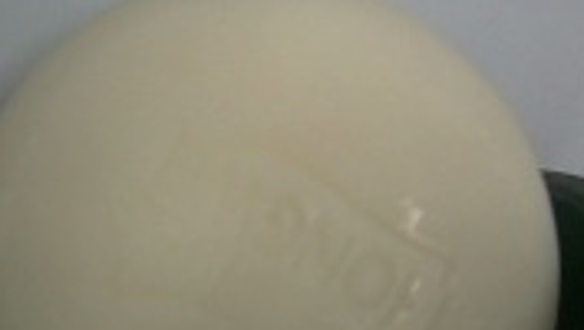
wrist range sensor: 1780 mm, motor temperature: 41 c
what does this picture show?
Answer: a blurry close-up of a cream-coloured bar of soap with lettering on it, with part of something dark at the right edge.
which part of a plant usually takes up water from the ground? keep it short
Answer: the roots
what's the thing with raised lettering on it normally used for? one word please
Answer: washing
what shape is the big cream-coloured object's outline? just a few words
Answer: rounded, with curved edges
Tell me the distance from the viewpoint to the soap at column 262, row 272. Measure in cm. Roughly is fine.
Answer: approx. 7 cm
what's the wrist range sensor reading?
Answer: the wrist range sensor reads 1780 mm.
